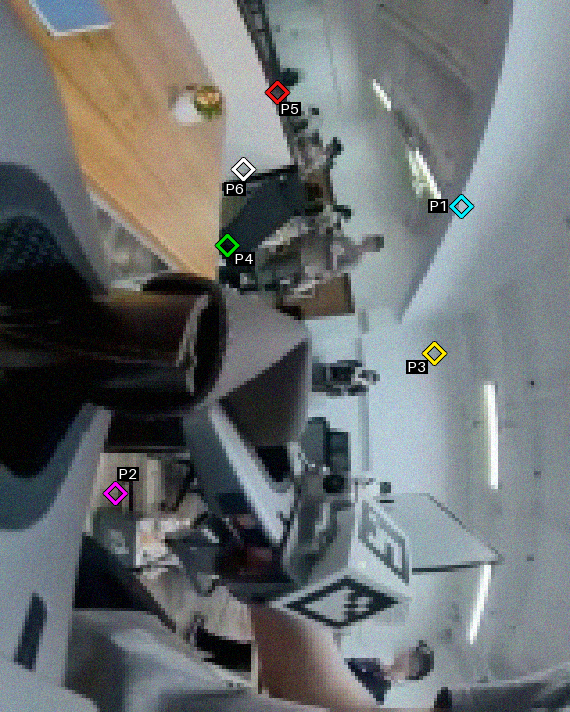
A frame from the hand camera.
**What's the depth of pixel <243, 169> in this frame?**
1.36 metres.

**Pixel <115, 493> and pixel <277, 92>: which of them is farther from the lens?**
Pixel <115, 493>.

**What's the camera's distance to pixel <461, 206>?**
1.78 metres.

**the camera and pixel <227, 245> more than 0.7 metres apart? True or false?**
True.

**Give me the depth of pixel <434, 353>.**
4.26 metres.

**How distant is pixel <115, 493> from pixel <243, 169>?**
1.94 metres.

